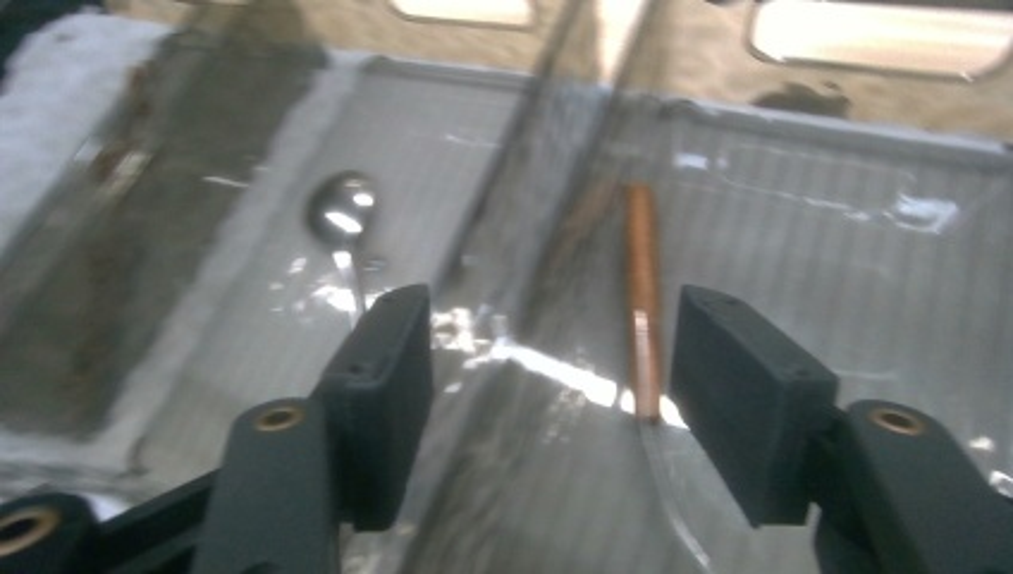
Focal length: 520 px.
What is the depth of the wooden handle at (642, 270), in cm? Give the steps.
True size ≈ 9.5 cm
Opposite edges: (639, 184), (649, 419)
Size in pixels = √((649 − 639)² + (419 − 184)²) = 235 px
Distance from the camera = focal length × true size / size in pixels = 520 × 9.5 / 235 = 21.0 cm
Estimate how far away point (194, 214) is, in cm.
24.6
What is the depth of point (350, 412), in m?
0.068
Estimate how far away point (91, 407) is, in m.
0.242
